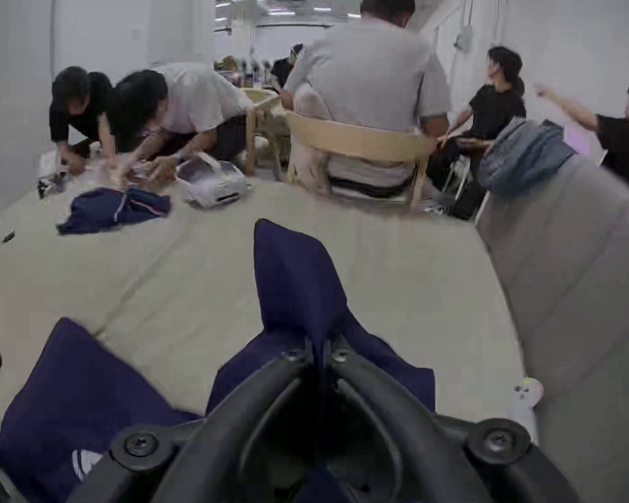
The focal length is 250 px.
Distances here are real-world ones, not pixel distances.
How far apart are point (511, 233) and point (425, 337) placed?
0.350 metres

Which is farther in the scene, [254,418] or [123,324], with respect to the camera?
[123,324]

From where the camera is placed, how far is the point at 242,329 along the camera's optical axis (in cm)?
43.6

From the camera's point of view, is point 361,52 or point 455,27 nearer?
point 361,52

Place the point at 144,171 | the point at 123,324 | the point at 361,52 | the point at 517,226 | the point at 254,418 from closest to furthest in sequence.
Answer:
the point at 254,418, the point at 123,324, the point at 517,226, the point at 361,52, the point at 144,171

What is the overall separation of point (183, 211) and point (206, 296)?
1.152ft

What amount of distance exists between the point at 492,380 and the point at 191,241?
0.738 m

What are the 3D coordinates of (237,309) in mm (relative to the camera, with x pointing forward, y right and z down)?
(468, -147, 112)

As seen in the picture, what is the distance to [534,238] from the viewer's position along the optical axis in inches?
16.40

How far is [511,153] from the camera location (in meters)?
0.464

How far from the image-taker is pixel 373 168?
79.5 centimetres

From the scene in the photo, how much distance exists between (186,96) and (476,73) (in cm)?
333.1

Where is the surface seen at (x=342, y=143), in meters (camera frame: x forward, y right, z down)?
(0.721, 0.084, -0.327)

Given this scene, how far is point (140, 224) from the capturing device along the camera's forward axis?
624mm

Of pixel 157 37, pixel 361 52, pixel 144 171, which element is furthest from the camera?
pixel 157 37

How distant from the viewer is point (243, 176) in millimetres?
783

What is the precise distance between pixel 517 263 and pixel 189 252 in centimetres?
77.9

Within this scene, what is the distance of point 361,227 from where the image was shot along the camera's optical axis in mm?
727

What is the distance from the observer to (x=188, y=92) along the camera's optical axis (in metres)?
0.747

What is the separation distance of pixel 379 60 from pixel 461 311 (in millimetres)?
737

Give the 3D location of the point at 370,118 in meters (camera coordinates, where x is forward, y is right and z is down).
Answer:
(0.704, 0.175, -0.410)

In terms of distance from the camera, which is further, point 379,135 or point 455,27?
point 455,27

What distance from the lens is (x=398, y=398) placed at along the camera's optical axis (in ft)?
0.214
